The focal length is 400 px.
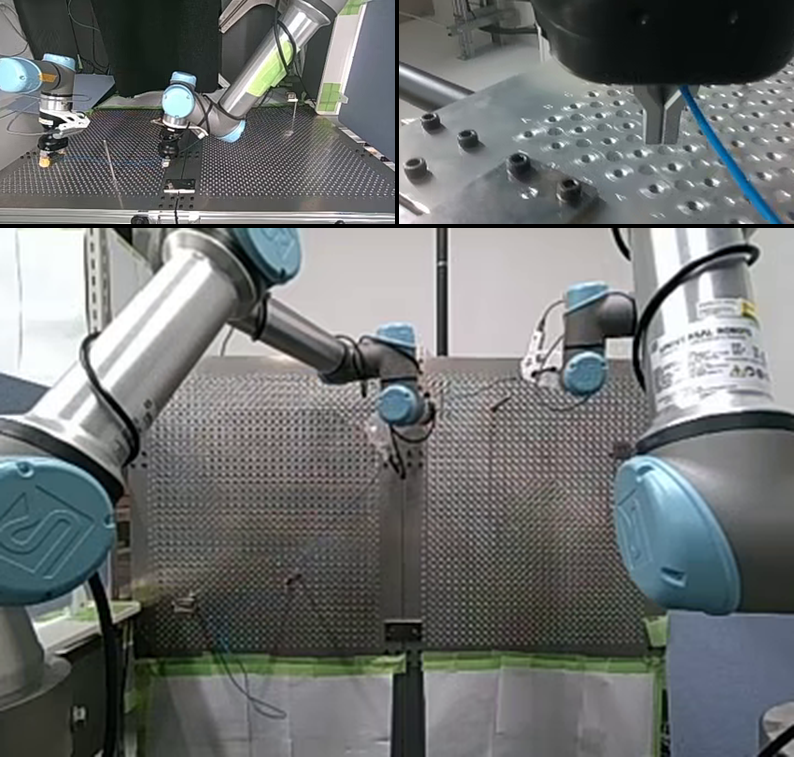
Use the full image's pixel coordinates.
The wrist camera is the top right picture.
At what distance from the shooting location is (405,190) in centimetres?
19.1

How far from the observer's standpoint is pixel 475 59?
2.020 m

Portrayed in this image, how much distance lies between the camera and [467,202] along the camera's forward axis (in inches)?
6.96

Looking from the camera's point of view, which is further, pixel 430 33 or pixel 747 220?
pixel 430 33

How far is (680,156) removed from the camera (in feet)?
0.692

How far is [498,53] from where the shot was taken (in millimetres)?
2075

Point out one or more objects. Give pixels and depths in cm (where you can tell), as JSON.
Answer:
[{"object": "screwed plate", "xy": [498, 208], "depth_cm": 17.3}, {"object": "blue cable", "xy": [736, 174]}]

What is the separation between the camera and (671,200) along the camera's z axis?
18.2cm

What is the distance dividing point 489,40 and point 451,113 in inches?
79.02

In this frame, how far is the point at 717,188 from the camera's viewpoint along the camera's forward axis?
18.9 cm

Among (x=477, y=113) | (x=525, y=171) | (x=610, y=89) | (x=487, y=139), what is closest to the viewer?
(x=525, y=171)

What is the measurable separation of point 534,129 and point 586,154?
0.127 ft

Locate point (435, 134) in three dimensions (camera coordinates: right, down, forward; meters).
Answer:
(-0.087, 0.012, 0.229)

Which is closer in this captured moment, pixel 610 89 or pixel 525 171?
pixel 525 171

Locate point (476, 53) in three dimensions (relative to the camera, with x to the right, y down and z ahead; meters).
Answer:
(-0.594, -0.290, 2.075)

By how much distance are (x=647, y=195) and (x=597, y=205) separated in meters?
0.024

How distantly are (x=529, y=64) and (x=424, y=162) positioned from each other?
1.792m

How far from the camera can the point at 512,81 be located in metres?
0.287
